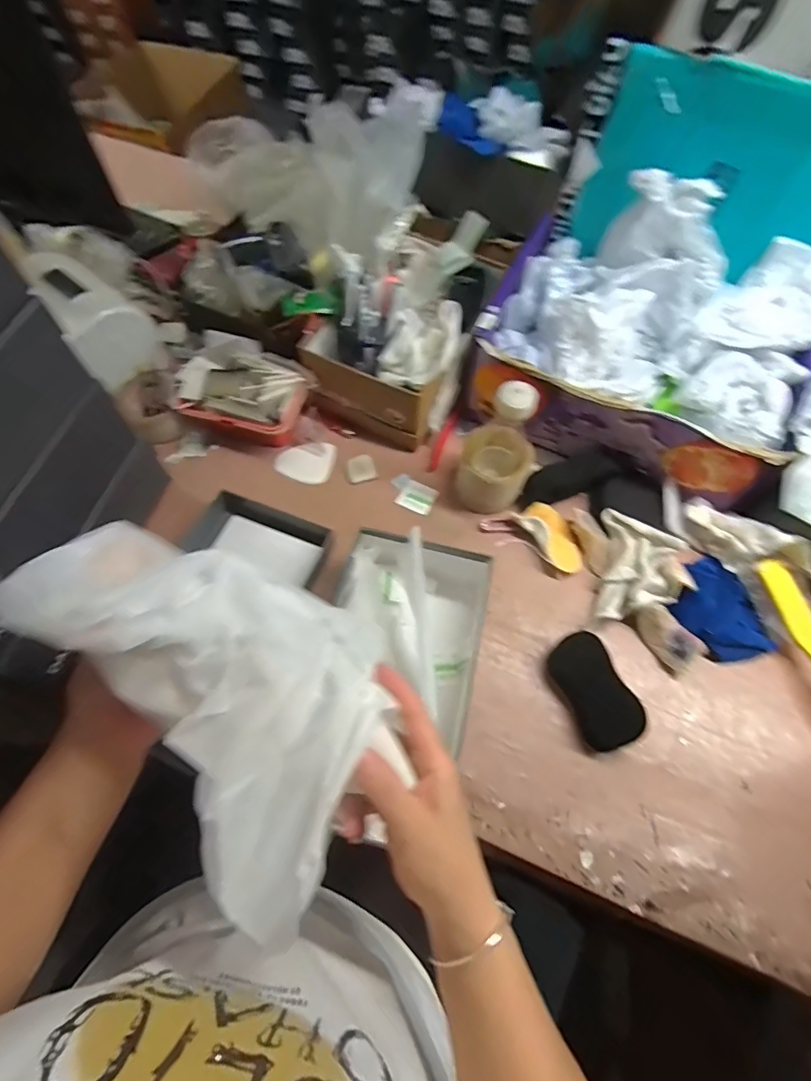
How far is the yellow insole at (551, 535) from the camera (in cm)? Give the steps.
Endpoints: (527, 507), (579, 572)
Actual span ≈ 10.6 cm
Apparent span = √((579 − 527)² + (572 − 507)²) = 83 px
Focal length ≈ 490 px
Distance from the camera = focal length × actual span / apparent span = 490 × 10.6 / 83 = 62.6 cm
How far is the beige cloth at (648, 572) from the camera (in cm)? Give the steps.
Endpoints: (611, 509), (611, 620)
Actual span ≈ 13.5 cm
Apparent span = 620 − 509 = 111 px
Distance from the camera = focal length × actual span / apparent span = 490 × 13.5 / 111 = 59.6 cm
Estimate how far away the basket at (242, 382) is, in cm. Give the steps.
Endpoints: (180, 367), (300, 414)
Actual span ≈ 17.9 cm
Apparent span = √((300 − 180)² + (414 − 367)²) = 129 px
Distance from the camera = focal length × actual span / apparent span = 490 × 17.9 / 129 = 68.0 cm
